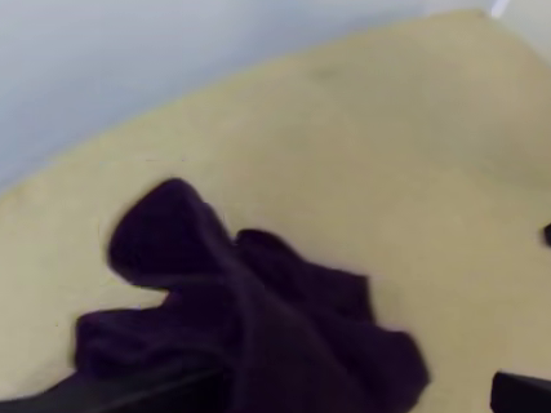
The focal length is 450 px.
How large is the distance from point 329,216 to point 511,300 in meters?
0.155

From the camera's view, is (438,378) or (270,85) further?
(270,85)

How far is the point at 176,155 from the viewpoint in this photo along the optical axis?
0.350m

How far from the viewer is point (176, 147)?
0.354 meters

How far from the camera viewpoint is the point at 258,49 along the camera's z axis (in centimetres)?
51.6

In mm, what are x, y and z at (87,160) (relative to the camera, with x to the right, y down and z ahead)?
(-156, -41, 344)

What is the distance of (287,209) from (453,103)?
0.704 feet

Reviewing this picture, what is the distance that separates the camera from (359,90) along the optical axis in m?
0.408

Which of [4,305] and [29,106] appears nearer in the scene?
[4,305]

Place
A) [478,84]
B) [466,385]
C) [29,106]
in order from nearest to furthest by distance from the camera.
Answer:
[466,385], [29,106], [478,84]

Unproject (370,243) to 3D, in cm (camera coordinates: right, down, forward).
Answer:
(6.9, 2.6, 31.8)

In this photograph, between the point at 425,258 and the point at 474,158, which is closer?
the point at 425,258

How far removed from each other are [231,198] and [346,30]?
0.368 metres

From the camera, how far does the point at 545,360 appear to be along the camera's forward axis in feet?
0.896

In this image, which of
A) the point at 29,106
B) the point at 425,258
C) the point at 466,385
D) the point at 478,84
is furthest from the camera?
the point at 478,84

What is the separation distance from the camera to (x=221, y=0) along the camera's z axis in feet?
1.411

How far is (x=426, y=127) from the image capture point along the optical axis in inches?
15.32

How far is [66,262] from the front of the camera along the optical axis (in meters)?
0.294

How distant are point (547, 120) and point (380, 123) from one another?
209 mm

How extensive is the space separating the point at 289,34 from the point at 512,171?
313 mm

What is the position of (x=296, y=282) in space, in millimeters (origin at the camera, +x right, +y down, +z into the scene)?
(12, 46, 269)

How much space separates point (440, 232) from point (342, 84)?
0.173m

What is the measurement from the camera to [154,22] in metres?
0.402
